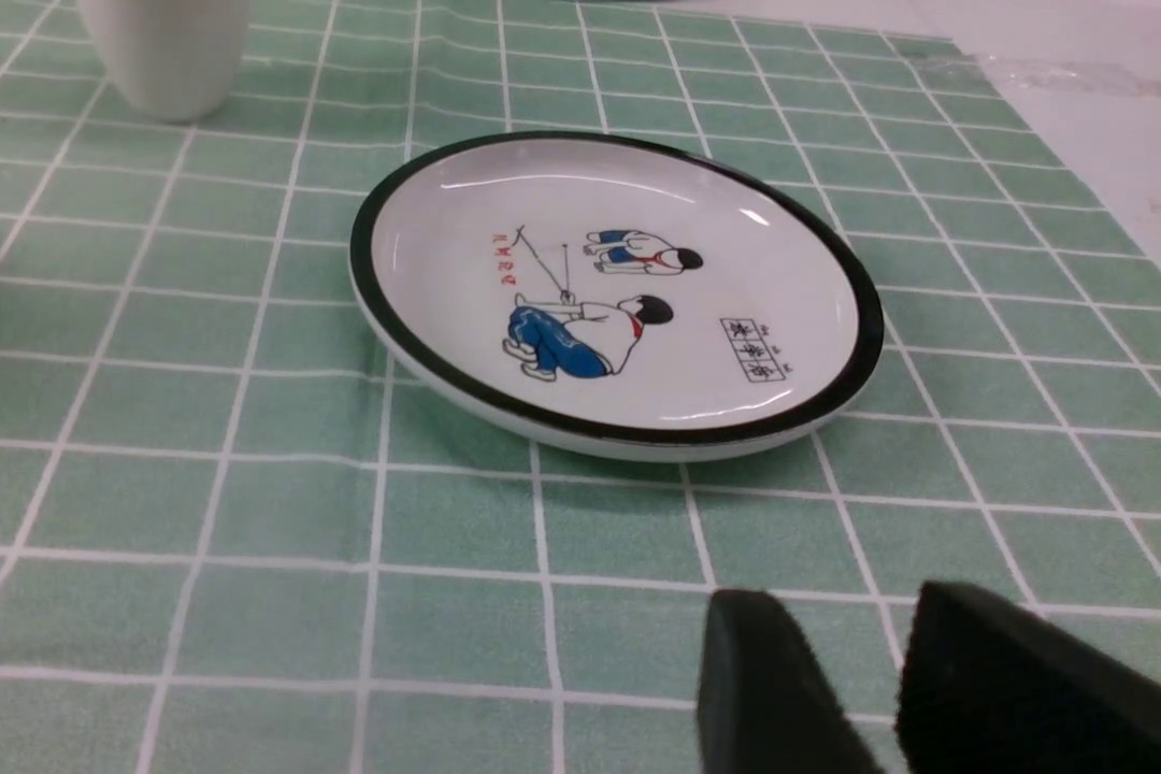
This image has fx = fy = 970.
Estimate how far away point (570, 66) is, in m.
0.531
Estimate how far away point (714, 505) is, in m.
0.304
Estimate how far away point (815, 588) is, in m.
0.285
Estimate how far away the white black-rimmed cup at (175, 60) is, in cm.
40.2
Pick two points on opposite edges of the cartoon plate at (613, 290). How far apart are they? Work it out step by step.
Actual size ≈ 18.7 cm
Edges: (350, 242), (879, 353)
Size in the image = √((879 − 350)² + (353 − 242)²) = 541 px
